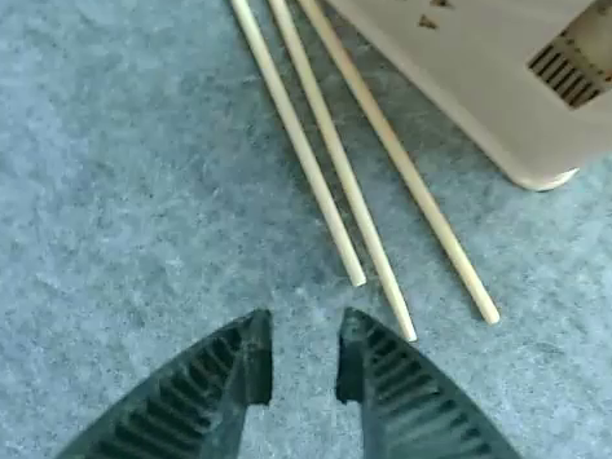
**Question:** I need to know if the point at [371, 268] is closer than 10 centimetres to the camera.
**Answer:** No

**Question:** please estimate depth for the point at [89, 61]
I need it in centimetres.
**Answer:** 22.9 centimetres

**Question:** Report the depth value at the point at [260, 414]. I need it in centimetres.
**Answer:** 21.8 centimetres

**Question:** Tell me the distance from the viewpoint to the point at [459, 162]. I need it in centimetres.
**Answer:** 24.4 centimetres

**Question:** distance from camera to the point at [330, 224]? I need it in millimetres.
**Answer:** 229 millimetres

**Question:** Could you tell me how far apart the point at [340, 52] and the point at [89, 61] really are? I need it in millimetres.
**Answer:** 100 millimetres

